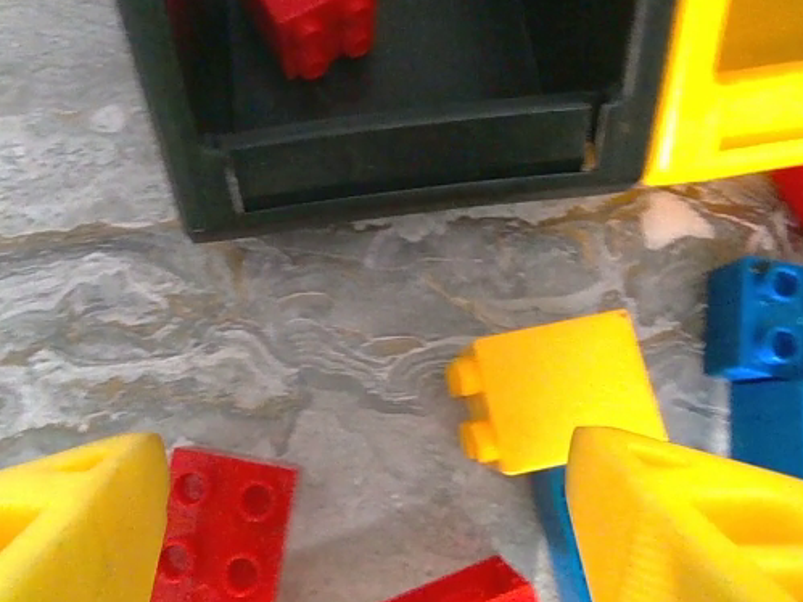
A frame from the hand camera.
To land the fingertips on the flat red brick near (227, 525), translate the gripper 32 millimeters to the left, 56 millimeters down and 35 millimeters forward.
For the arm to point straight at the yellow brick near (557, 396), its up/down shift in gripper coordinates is 28 millimeters down.
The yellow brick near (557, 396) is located 72 millimeters from the end effector's fingertips.
